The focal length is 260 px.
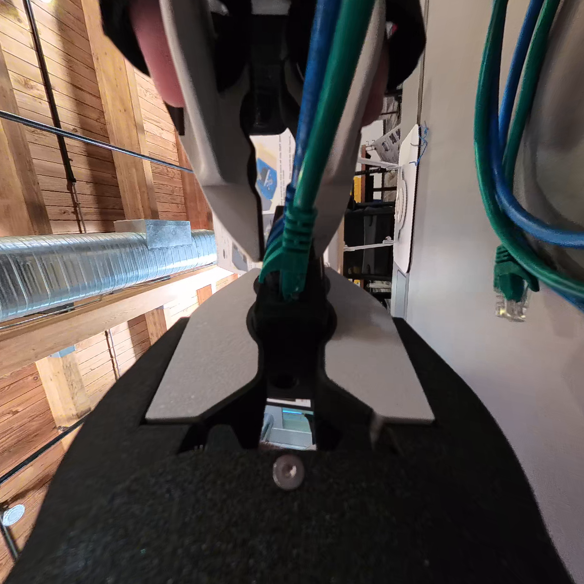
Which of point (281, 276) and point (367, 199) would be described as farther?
point (367, 199)

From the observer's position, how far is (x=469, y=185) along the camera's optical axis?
0.695 ft

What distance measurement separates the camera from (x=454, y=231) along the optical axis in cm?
24.3

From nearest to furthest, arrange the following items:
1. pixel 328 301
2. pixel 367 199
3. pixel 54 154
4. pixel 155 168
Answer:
1. pixel 328 301
2. pixel 367 199
3. pixel 54 154
4. pixel 155 168

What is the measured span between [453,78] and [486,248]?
190 mm

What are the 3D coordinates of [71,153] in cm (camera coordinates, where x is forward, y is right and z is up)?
(255.4, -216.4, 135.7)

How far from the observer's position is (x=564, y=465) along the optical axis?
11.4cm

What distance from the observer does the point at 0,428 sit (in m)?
2.065

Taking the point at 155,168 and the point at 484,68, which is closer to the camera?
the point at 484,68

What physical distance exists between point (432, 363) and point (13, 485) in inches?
137.43

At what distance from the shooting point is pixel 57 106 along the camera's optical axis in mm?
2434

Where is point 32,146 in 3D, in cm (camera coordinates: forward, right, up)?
(223.9, -223.0, 124.6)

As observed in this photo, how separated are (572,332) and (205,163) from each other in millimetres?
163

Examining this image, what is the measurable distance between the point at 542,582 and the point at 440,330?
0.866 feet

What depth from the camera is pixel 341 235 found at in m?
0.420

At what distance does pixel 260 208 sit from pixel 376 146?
2.403 m

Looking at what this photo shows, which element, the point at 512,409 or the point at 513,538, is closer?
the point at 513,538

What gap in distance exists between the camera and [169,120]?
12.766 ft

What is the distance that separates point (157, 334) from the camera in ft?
11.545

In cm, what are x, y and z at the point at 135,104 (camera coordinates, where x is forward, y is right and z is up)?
(283.6, -170.1, 204.6)

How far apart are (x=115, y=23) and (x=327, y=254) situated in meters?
0.359

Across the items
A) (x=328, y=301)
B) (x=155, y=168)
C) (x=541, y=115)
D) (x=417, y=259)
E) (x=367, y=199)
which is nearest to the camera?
(x=328, y=301)

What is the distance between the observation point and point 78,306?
228.8cm
